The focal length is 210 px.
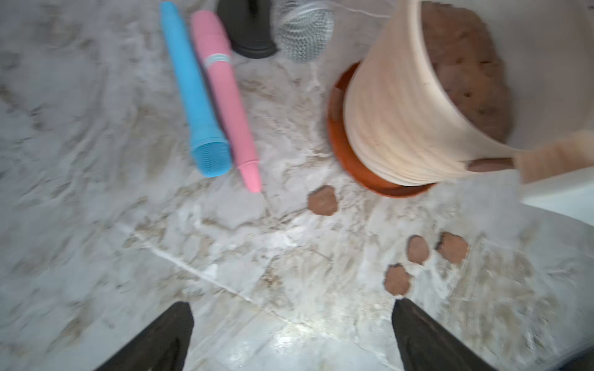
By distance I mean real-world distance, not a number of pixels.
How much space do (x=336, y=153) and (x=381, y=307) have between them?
0.223m

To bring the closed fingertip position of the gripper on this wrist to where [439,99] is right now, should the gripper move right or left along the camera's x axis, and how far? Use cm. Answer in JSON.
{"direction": "right", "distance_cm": 10.9}

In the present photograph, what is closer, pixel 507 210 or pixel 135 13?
pixel 135 13

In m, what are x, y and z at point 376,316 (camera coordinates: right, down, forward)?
(0.123, 0.169, 0.306)

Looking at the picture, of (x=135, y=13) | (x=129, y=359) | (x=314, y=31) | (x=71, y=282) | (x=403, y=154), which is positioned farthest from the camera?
(x=135, y=13)

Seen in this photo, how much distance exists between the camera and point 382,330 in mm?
305

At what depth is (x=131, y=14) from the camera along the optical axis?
0.984ft

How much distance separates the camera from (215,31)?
274mm

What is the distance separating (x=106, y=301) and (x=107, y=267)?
37 mm

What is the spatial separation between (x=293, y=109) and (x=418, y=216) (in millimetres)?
256

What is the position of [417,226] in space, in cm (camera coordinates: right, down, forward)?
(19.9, 5.0, 33.2)

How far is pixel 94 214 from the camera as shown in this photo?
264mm

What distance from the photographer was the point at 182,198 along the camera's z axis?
0.282m

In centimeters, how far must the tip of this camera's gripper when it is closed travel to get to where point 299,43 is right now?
18.1

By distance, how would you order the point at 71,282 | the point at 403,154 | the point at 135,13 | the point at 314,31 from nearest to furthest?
the point at 314,31 < the point at 403,154 < the point at 71,282 < the point at 135,13

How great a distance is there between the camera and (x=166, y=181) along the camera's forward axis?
28.2cm

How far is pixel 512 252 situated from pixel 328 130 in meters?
0.374

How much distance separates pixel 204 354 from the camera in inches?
10.43

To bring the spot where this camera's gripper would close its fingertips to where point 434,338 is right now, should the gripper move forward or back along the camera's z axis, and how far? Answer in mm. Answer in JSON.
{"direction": "back", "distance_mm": 26}

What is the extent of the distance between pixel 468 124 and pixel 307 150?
0.197 m

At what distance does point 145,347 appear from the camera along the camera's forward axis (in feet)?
0.221

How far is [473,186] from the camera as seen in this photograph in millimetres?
358

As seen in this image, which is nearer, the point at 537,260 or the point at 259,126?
the point at 259,126

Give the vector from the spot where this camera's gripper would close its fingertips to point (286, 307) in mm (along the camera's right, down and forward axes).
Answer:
(-9, 98, 192)

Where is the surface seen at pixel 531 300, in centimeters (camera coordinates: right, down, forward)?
(40.2, 16.9, 35.0)

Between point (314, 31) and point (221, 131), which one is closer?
point (314, 31)

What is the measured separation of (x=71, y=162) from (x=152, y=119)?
10.8cm
